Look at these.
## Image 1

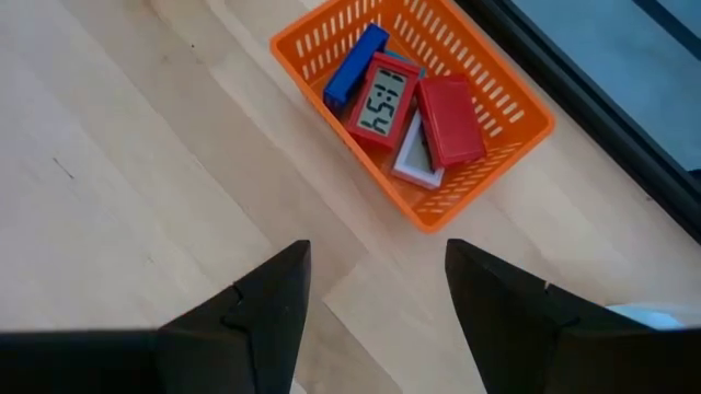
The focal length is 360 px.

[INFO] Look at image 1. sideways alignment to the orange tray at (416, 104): Right by 4 centimetres
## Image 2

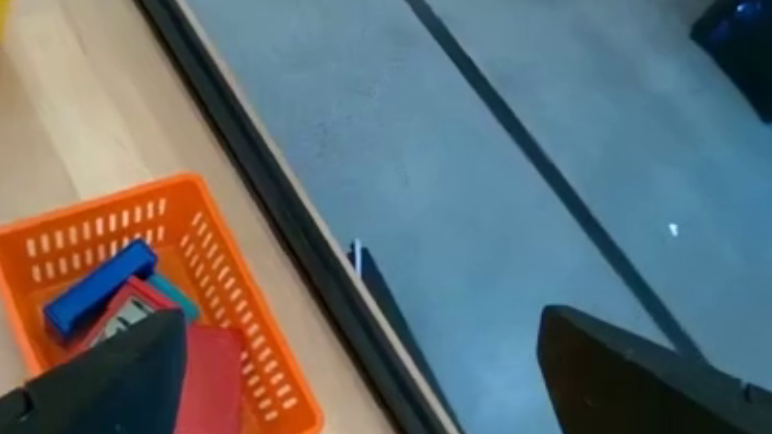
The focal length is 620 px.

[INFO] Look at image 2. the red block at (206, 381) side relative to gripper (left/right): Left
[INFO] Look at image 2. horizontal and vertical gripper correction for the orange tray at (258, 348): Left by 4 centimetres, down by 12 centimetres
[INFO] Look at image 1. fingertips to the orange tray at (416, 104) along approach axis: 17 centimetres
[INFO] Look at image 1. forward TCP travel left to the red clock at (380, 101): 15 centimetres
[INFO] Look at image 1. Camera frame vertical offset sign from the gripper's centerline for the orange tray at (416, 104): Up
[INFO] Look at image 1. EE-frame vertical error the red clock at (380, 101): Up by 3 centimetres
